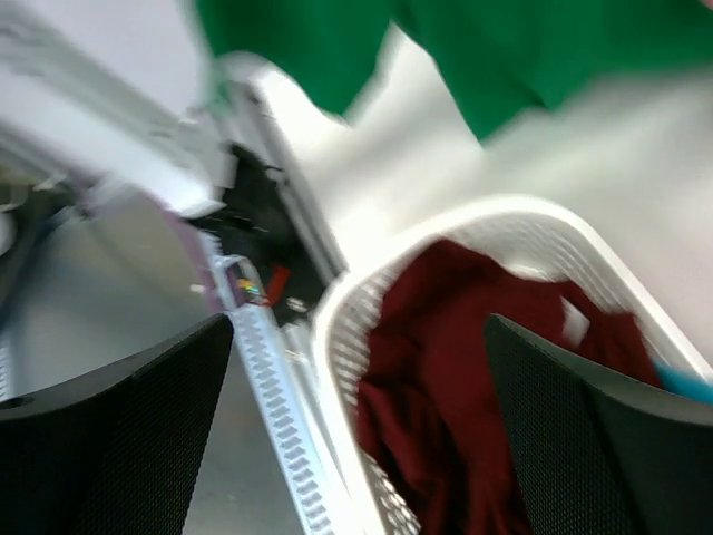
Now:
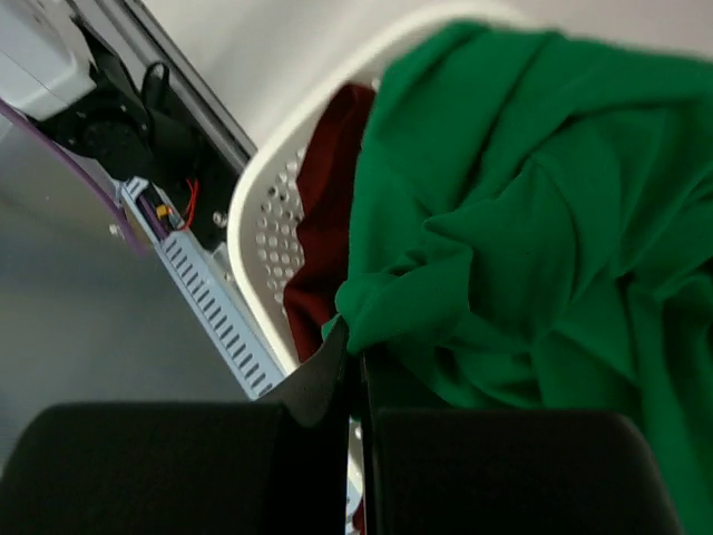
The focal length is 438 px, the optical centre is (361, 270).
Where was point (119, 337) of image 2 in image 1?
hidden
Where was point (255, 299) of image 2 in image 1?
[329, 384]
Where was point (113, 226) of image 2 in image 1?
[193, 285]
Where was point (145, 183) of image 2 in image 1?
[239, 258]
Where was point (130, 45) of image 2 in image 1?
[253, 146]
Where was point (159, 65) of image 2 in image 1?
[276, 169]
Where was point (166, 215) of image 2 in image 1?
[245, 288]
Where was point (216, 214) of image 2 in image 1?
[293, 299]
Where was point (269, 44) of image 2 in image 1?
[370, 177]
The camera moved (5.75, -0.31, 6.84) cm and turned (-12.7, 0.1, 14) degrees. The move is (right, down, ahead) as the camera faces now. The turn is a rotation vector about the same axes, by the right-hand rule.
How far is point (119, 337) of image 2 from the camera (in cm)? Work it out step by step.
Match in image 1: hidden, so can't triangulate
Estimated depth ≈ 44.7 cm
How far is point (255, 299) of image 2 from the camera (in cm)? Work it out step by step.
Match in image 1: (329, 384)
Lens distortion: small
Without the rotation = (329, 384) rotated by (12.7, -0.1, -14) degrees = (345, 290)
Parallax in x = 345 - 255 = 90 px
Pixels from centre = 345 - 361 = -16 px
Depth = (focal length × move right - pixels from centre × move ahead) / parallax = (438 × 5.75 - (-16) × 6.84) / 90 = (2518.5 - (-109.44)) / 90 = 2627.94 / 90 = 29.2 cm
